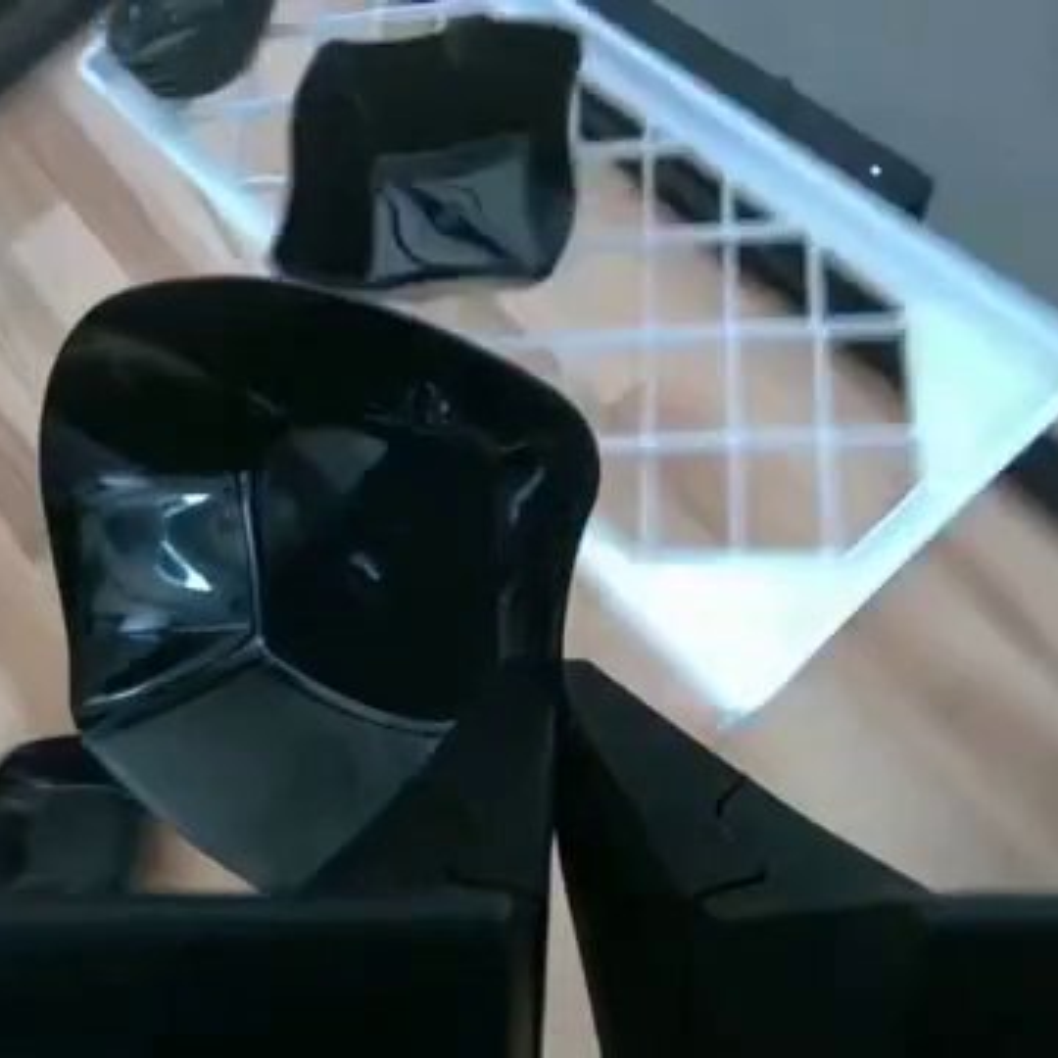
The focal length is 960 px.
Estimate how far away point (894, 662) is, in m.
0.388
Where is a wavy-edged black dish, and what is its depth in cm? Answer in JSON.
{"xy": [430, 127], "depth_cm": 31.4}
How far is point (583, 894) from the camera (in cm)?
8.7
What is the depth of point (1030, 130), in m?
1.407
